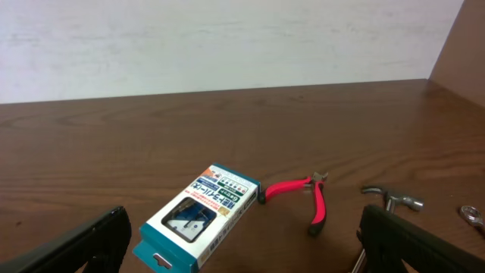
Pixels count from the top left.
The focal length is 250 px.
Direction check: does moving the box located at column 184, row 232 to the red-handled pliers located at column 286, row 186 mean going left or right in the image?
=> Right.
So in this frame, is the gripper off to the left or the right of the hammer located at column 395, row 199?
=> Left.
with the red-handled pliers located at column 286, row 186 as reference, is the box located at column 184, row 232 up or down in the image
=> Down.
Would moving the gripper ahead by 300 millimeters leave its fingertips short of the red-handled pliers located at column 286, row 186?
=> No.
gripper goes 360 millimeters forward, fingertips past the hammer located at column 395, row 199?
=> Yes.
